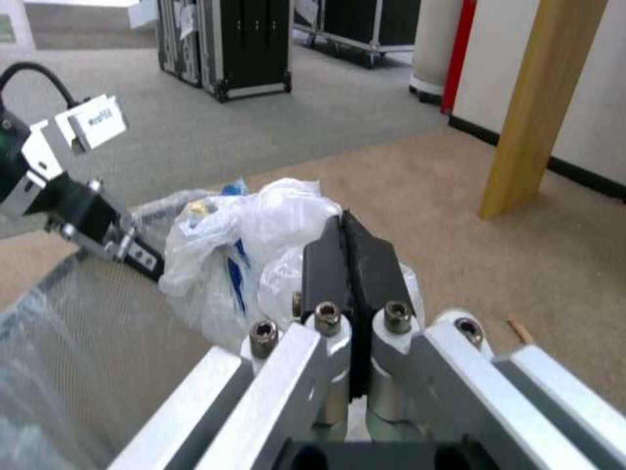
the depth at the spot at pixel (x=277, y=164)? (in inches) 49.3 inches
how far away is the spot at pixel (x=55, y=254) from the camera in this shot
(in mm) 803 millimeters
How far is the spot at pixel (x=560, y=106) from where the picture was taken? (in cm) 107.1 centimeters
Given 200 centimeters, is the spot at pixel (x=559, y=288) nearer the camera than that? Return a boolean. True
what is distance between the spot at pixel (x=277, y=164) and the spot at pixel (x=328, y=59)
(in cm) 193.0 centimeters
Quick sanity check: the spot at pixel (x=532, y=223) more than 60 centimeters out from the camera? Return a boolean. True
